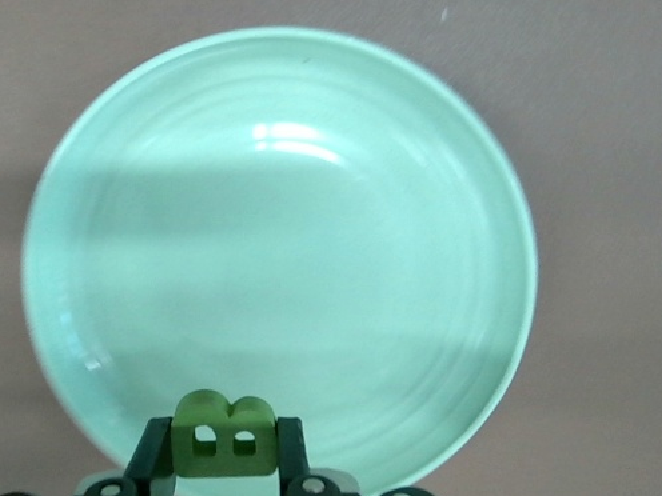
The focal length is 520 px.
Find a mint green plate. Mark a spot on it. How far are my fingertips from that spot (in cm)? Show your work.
Where the fingertips would meet: pixel (224, 446), depth ≈ 16.4 cm
Mint green plate: pixel (279, 219), depth ≈ 21.5 cm
Forward = object depth − fingertip depth = 21.5 − 16.4 = 5.1 cm
Right of the fingertips ≈ 2.0 cm
Down from the fingertips ≈ -7.6 cm
Straight-line distance = √(forward² + right² + down²) = √(5.1² + 2.0² + (-7.6)²) = 9.4 cm
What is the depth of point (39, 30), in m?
0.207
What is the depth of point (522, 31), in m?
0.196
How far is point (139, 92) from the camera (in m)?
0.190
